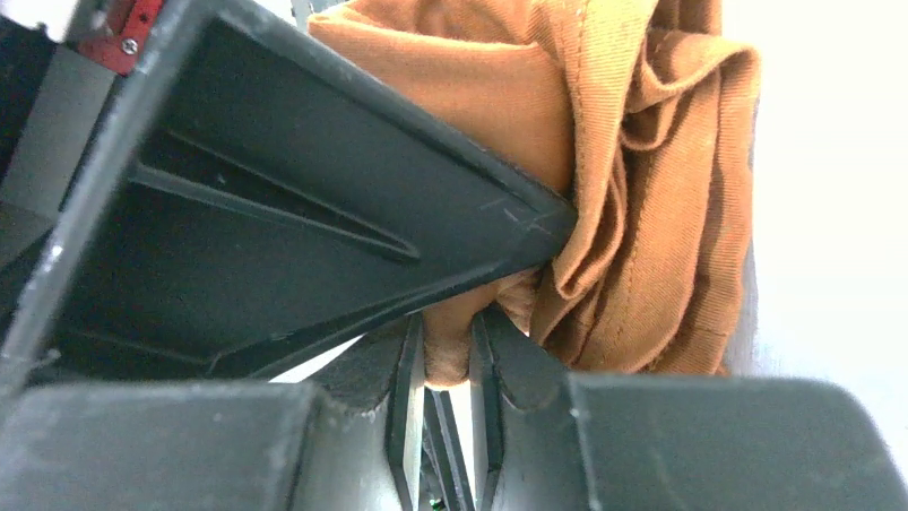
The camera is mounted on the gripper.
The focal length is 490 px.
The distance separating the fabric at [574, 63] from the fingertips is 8.5 centimetres.
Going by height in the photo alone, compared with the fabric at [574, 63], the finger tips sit lower.
